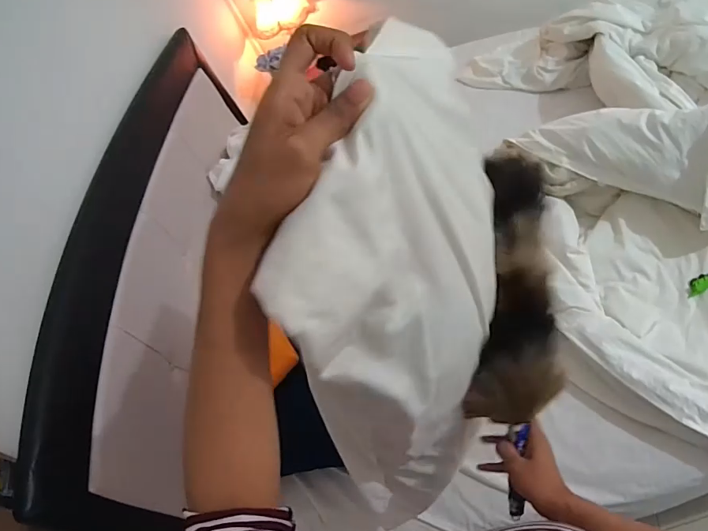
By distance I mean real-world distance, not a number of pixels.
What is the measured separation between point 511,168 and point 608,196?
1.617 feet

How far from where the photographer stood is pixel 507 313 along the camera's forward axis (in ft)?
1.74

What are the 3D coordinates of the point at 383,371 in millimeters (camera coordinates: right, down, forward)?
(23, 86, 386)

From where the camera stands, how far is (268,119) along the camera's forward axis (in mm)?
273

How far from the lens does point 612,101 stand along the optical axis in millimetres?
1036

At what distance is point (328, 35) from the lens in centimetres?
26.8

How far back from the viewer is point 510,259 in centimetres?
54.1

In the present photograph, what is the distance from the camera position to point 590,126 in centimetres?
88.5

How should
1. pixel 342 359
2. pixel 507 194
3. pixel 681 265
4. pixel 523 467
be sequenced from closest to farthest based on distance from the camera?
pixel 342 359 → pixel 523 467 → pixel 507 194 → pixel 681 265

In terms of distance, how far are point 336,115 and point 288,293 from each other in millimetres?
107

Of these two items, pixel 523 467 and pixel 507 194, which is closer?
pixel 523 467

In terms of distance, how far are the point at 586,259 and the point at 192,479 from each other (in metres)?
0.81

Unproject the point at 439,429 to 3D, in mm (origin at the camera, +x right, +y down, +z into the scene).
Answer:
(100, 199, 558)

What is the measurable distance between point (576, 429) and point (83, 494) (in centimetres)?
119.5

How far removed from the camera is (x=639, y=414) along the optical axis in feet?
2.36

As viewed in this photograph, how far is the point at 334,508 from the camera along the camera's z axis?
2.952 ft

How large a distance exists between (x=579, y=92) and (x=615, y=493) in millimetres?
1063

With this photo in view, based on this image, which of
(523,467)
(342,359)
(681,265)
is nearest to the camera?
(342,359)

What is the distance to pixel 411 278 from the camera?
359 mm

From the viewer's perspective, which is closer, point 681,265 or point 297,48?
point 297,48

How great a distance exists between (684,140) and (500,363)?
0.62m

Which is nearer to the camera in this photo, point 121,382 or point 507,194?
point 507,194

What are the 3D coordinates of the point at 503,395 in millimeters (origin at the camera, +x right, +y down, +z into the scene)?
(172, 151, 531)
